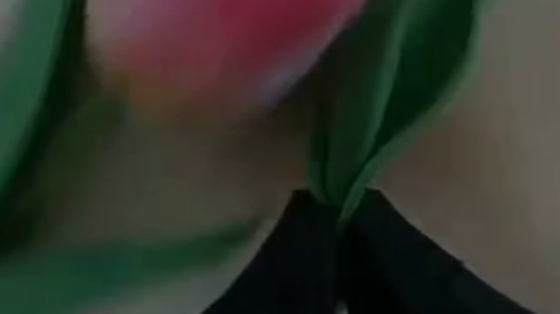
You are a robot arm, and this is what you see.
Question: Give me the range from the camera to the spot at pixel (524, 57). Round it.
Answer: About 0.12 m.

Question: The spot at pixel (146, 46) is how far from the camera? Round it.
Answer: About 0.10 m.

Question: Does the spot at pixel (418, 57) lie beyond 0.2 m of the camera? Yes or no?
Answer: No.

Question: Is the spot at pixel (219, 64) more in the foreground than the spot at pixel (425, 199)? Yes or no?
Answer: Yes.

